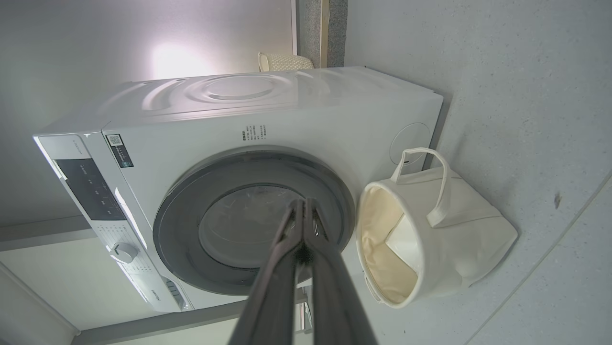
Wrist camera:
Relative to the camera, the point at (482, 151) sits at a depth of fifty centimetres.
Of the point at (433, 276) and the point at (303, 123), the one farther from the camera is the point at (303, 123).
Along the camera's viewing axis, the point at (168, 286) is sixty-five centimetres out.
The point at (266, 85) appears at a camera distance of sixty-two centimetres.
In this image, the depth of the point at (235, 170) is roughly forty-six centimetres.
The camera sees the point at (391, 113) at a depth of fifty centimetres.
